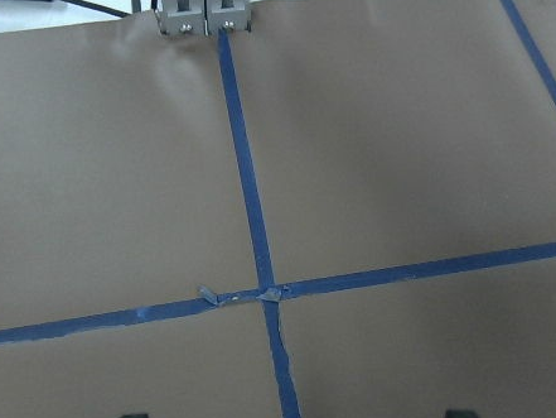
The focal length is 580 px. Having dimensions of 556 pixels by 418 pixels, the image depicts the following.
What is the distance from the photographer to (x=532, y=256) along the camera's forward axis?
0.391 m

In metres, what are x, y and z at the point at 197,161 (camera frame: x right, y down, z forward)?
(-0.056, -0.033, 0.406)

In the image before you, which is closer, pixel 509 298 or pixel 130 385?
pixel 130 385

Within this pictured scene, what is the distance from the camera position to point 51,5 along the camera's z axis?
506mm

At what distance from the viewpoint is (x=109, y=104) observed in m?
0.422

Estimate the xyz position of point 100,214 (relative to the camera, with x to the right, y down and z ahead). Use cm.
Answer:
(-11.8, 0.3, 38.2)

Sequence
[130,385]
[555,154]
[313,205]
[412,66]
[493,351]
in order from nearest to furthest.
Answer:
1. [130,385]
2. [493,351]
3. [313,205]
4. [555,154]
5. [412,66]

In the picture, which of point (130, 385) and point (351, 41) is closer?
point (130, 385)

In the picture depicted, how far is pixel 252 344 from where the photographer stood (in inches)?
13.84

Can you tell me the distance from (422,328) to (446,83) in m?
0.194

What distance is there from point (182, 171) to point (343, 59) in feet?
0.512

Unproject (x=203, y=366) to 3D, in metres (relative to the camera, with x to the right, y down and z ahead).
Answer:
(-0.044, 0.094, 0.343)

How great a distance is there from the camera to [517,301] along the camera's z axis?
376 millimetres

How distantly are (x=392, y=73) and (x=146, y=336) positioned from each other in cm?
26.7

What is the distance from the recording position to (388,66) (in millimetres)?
456

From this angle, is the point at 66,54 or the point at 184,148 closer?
the point at 184,148

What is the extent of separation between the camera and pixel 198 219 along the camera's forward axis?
15.20 inches

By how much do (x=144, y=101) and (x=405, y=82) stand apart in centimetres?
19.7

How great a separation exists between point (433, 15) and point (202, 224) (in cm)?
26.1

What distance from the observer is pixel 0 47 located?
0.439 meters

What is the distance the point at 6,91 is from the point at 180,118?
13.0 cm

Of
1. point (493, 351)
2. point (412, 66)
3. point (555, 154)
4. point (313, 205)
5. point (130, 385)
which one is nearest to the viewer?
point (130, 385)

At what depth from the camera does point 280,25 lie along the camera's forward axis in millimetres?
467
